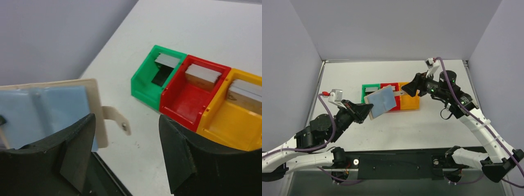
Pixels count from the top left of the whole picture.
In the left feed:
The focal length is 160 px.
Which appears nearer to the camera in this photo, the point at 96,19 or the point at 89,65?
the point at 96,19

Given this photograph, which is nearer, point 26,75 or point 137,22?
point 26,75

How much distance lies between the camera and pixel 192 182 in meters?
0.074

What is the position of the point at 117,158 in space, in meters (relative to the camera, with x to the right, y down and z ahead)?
(-0.040, 0.199, 0.521)

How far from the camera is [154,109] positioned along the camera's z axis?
1.728 ft

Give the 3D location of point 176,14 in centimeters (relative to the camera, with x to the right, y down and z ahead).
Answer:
(18.6, -33.1, 64.0)

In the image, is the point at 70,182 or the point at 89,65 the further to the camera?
the point at 89,65

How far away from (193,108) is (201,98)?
1.47 inches

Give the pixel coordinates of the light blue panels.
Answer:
[49, 110]

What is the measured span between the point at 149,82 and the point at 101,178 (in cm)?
35.9

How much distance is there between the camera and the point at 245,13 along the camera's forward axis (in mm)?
507

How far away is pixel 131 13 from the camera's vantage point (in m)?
0.779

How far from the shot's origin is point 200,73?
0.440m

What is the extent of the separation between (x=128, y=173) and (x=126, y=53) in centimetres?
46.8

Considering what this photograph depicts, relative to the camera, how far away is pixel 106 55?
0.746 meters

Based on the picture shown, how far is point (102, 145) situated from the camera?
23.2 cm

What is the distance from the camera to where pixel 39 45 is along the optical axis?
62.8 centimetres

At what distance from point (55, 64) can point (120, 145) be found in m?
0.456
